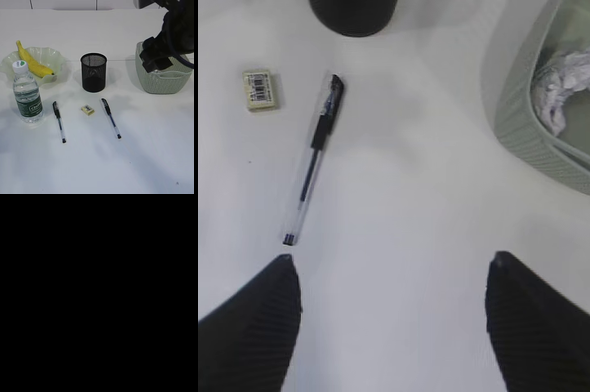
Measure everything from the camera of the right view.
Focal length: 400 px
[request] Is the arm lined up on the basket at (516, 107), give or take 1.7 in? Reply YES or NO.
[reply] NO.
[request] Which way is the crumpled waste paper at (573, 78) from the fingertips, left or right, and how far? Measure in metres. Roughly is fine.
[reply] My estimate is 0.15 m to the right.
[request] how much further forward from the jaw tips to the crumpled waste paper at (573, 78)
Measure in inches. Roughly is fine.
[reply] 9 in from the fingertips.
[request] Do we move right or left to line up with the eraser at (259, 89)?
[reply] From what I can see, left.
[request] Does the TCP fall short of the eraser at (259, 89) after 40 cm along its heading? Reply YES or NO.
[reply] NO.
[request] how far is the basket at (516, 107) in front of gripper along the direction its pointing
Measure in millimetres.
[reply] About 194 mm along the axis.
